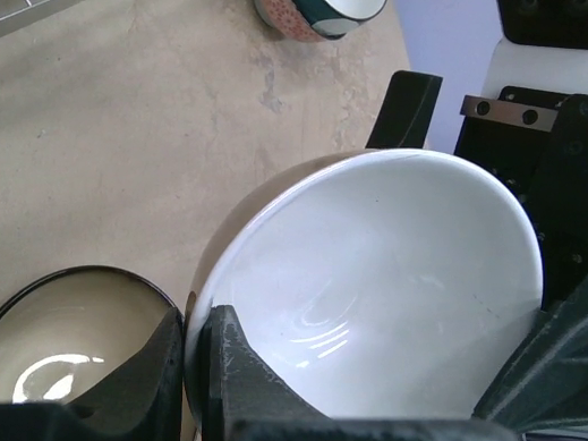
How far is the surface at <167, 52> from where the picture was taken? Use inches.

Around 14.5 in.

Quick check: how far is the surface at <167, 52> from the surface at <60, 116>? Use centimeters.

Around 11.2 cm.

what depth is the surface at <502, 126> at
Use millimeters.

Around 224 mm.

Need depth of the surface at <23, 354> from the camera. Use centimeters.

Around 25.0 cm.

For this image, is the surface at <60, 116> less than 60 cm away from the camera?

Yes.

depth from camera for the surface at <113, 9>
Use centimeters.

Around 33.6 cm.

